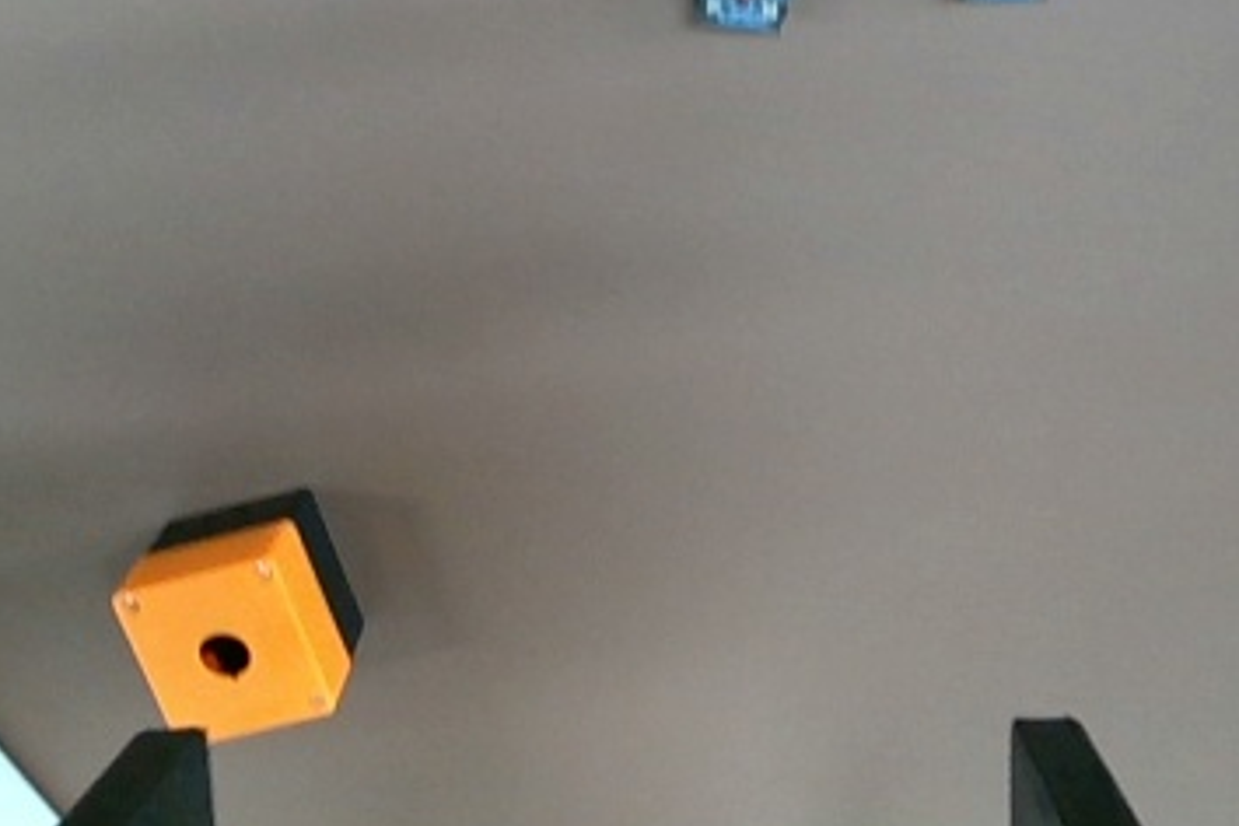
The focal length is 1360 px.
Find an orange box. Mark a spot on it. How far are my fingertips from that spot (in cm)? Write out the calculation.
Where the fingertips would meet: at (611, 747), depth ≈ 16.4 cm
Orange box: at (239, 614), depth ≈ 55.6 cm
Ahead = object depth - fingertip depth = 55.6 - 16.4 = 39.2 cm
Right of the fingertips ≈ -17.9 cm
Down from the fingertips ≈ 8.9 cm
Straight-line distance = √(ahead² + right² + down²) = √(39.2² + (-17.9)² + 8.9²) = 44.0 cm
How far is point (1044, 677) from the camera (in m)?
0.645
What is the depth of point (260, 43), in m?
0.547
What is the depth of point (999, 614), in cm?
63.4
